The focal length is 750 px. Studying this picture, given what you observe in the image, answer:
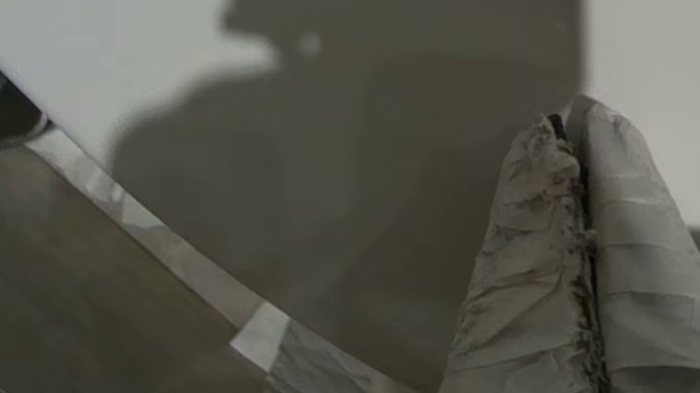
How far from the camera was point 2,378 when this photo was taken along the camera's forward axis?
1.920 feet

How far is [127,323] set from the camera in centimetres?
73.1

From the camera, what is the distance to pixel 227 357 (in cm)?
81.7

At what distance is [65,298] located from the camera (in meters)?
0.692

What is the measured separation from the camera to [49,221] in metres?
0.754

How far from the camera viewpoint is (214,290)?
2.836 ft

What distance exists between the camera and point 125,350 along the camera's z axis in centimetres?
70.3

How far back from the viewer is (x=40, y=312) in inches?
25.99
